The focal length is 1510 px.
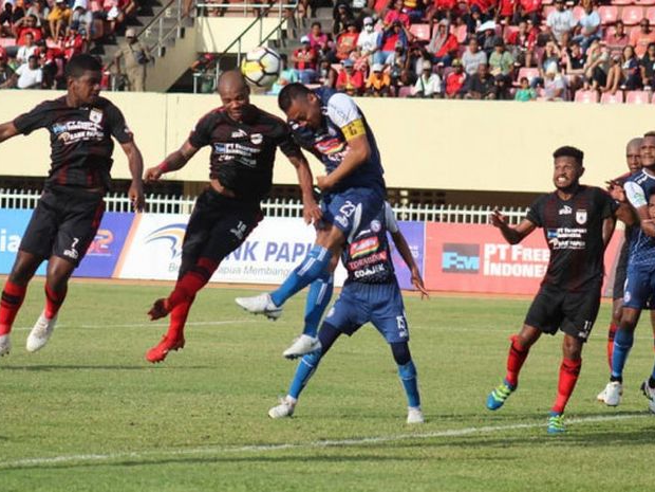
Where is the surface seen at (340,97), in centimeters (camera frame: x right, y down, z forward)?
(10, -110, 1121)

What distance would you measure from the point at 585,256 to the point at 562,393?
1.02 meters

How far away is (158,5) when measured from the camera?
4005 cm

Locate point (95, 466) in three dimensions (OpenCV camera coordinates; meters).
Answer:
(-1.35, 1.28, 8.80)

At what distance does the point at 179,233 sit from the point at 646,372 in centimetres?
1579

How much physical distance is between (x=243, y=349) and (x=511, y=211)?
16493mm

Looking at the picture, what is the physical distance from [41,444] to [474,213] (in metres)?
21.6

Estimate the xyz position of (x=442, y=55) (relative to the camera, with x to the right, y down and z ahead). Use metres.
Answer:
(2.56, -4.25, 33.70)

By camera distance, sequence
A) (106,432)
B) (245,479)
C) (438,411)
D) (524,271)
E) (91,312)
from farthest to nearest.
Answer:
(524,271)
(91,312)
(438,411)
(106,432)
(245,479)

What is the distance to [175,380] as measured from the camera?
13858 millimetres

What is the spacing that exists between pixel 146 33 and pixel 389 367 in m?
24.6

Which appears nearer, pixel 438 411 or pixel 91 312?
pixel 438 411

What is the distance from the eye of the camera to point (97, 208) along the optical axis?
1379 centimetres

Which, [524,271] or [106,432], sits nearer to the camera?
[106,432]

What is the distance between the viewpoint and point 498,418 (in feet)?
38.8

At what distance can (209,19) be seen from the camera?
38.9m

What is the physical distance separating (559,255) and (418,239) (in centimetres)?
1874

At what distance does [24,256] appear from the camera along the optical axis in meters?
13.7

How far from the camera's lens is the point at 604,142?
3226 centimetres

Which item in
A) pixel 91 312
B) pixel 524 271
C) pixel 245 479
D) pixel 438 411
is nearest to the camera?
pixel 245 479

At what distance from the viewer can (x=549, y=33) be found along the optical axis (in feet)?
109

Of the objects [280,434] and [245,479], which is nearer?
[245,479]

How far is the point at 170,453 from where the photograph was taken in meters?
9.39
